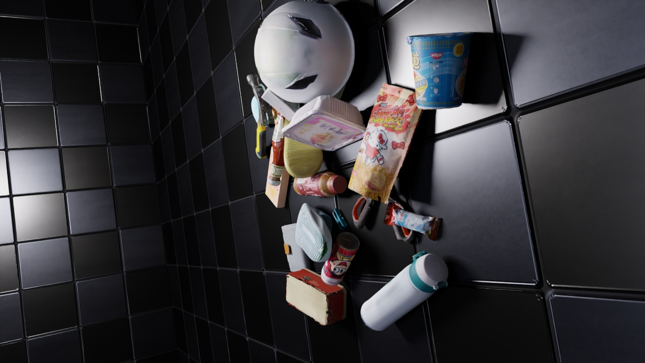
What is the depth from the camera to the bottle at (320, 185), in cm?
108.7
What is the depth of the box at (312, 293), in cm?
112.8
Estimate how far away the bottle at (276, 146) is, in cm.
121.2
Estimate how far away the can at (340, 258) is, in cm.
104.8
